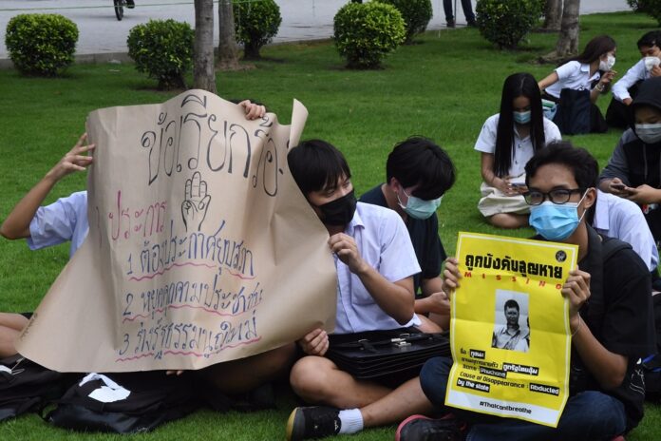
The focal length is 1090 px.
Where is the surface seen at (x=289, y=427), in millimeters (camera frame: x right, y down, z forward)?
(-161, 807, 4246)

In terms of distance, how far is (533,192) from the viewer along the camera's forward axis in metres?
3.99

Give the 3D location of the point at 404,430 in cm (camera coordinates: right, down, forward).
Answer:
(28, 80, 415)

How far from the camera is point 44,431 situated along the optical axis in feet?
14.4

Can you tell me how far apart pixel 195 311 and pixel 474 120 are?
8143 mm

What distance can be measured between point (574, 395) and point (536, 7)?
14.4 metres

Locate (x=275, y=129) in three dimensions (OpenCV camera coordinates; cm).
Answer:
(-23, -38, 459)

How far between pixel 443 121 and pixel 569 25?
456 cm

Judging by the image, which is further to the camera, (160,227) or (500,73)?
(500,73)

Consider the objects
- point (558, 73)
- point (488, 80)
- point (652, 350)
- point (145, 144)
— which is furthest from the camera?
point (488, 80)

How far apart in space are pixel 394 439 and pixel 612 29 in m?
17.0

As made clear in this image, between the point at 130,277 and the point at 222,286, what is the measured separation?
42 centimetres

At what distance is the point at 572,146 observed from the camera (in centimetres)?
400

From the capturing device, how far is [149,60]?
13.7 metres

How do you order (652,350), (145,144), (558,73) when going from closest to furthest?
(652,350)
(145,144)
(558,73)

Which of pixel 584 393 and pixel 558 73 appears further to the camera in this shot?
pixel 558 73

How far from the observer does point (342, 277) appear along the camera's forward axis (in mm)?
4637

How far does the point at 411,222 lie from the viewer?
518 centimetres

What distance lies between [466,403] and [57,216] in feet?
6.85

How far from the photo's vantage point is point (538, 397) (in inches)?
150

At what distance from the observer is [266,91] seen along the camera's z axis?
13844mm

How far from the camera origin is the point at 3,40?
18.5 metres
